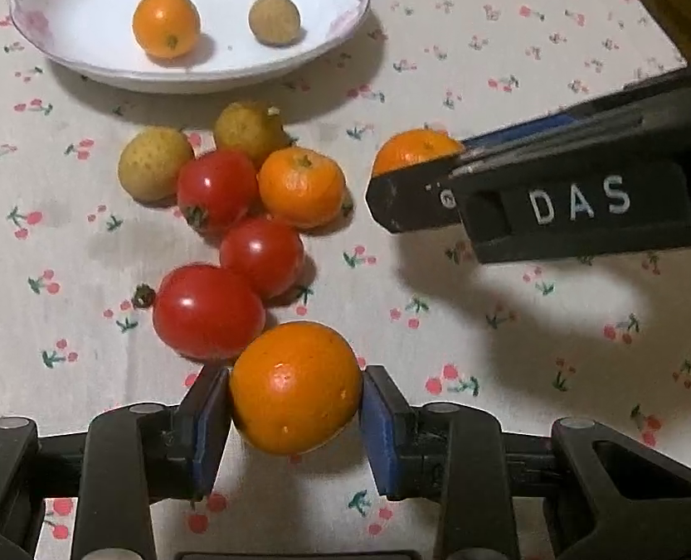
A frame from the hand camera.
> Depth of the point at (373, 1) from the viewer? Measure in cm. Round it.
Approx. 35 cm
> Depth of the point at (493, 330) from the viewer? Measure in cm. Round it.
Approx. 23 cm
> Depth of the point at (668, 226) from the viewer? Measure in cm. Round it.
Approx. 9 cm
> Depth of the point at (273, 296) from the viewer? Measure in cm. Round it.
Approx. 21 cm
